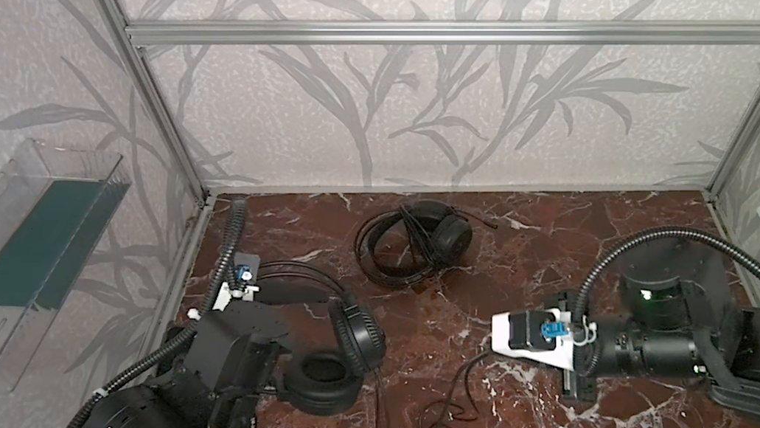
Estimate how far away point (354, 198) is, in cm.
122.7
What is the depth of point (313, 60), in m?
1.028
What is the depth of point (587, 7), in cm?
96.2
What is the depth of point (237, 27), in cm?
97.1
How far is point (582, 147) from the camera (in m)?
1.203
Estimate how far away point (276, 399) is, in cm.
68.7
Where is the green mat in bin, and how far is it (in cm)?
(36, 267), 63.1 cm
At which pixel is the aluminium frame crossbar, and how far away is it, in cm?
(733, 34), 95.8 cm
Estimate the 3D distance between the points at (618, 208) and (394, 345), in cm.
59.3
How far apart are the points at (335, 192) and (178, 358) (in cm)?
74.1
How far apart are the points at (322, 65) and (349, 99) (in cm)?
9.2
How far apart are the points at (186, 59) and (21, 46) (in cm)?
29.8
